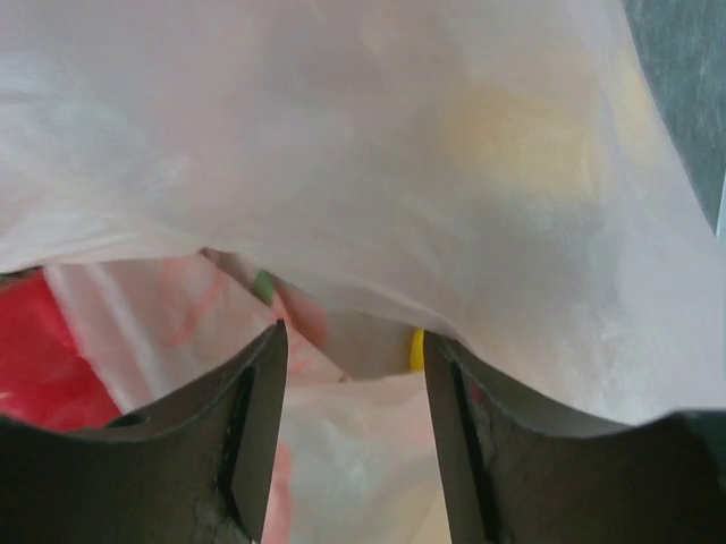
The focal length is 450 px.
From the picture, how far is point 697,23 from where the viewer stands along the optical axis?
0.29 meters

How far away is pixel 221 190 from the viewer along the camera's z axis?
0.20 meters

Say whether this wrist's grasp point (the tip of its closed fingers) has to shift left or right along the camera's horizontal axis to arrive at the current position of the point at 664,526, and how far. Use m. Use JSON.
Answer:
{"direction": "right", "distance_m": 0.027}

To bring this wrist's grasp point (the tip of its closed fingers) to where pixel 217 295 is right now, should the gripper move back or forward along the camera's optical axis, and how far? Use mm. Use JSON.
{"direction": "forward", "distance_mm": 58}

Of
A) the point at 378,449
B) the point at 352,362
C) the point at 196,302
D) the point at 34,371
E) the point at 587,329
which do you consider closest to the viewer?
the point at 34,371

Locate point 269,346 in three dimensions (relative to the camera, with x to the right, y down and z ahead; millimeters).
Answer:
(-25, 20, 120)

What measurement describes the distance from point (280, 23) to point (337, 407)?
0.626 feet

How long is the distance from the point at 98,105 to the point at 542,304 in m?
0.26

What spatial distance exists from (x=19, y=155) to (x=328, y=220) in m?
0.13

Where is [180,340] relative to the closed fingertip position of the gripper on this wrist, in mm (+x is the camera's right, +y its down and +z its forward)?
(-74, 8, 37)

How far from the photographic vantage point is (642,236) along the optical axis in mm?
313

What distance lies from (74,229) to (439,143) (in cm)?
18.5

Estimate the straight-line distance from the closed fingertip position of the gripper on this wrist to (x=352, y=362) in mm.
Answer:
121

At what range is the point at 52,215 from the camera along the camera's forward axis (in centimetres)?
16.5

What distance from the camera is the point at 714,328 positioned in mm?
331

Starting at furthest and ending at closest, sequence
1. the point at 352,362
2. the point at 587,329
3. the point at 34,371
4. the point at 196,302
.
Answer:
1. the point at 587,329
2. the point at 352,362
3. the point at 196,302
4. the point at 34,371

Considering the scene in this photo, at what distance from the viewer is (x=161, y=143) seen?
19.3cm

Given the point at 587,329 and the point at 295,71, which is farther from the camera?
the point at 587,329

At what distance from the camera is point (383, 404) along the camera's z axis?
237 mm

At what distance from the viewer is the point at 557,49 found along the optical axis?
10.10 inches

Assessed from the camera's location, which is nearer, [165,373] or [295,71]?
[165,373]

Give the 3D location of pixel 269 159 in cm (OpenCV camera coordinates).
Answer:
(-4.4, -5.5, 21.4)

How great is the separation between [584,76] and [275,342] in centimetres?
25.5

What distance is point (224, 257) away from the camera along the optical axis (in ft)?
0.73

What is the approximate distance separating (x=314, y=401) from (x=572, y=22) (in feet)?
0.85

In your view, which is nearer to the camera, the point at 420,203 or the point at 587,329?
the point at 420,203

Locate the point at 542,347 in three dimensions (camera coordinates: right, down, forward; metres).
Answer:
(0.116, 0.048, 0.283)
